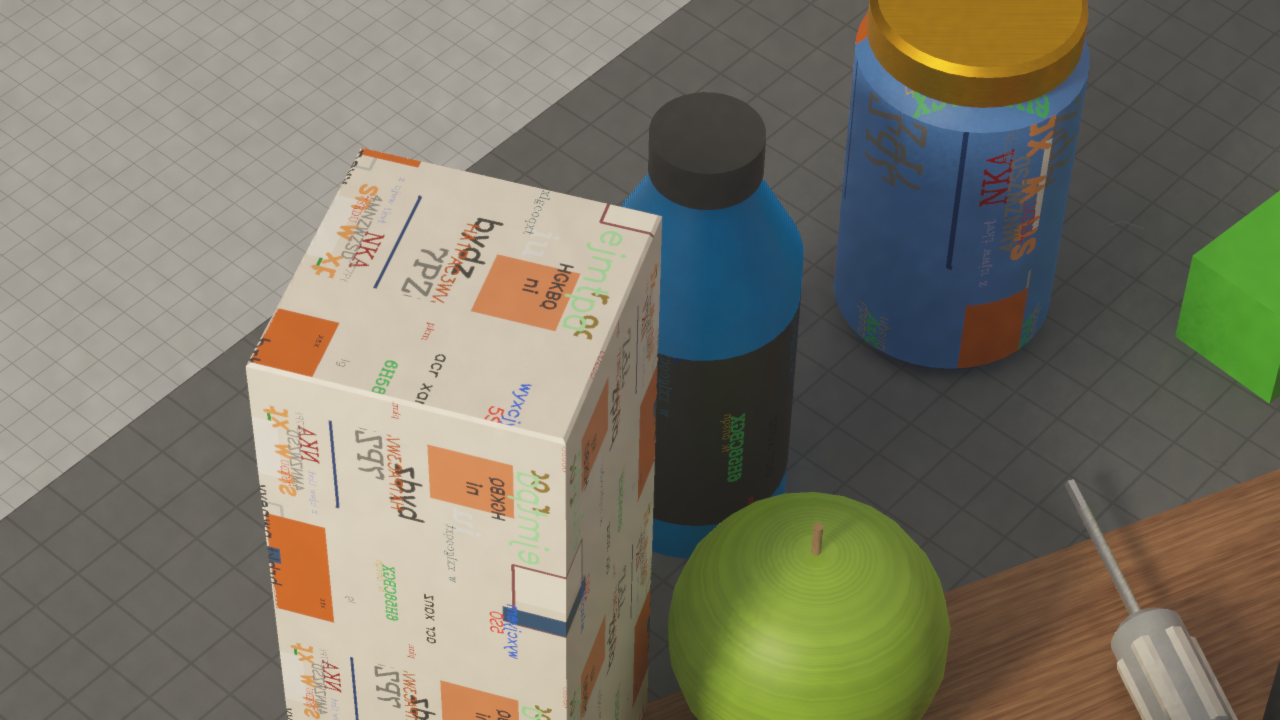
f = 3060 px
(1) How far does the camera sit from pixel 977,395?
Solution: ~91.1 cm
(2) camera to pixel 337,101 distance pls
Solution: ~196.1 cm
(3) Which is closer to where the photo was taken from, the jar near 958,173 or the box near 462,451?
Solution: the box
(4) From the camera, how far is the bottle near 718,317?
Solution: ~79.5 cm
(5) Where along the depth axis is pixel 31,209, counting from the camera?
Solution: ~189.2 cm
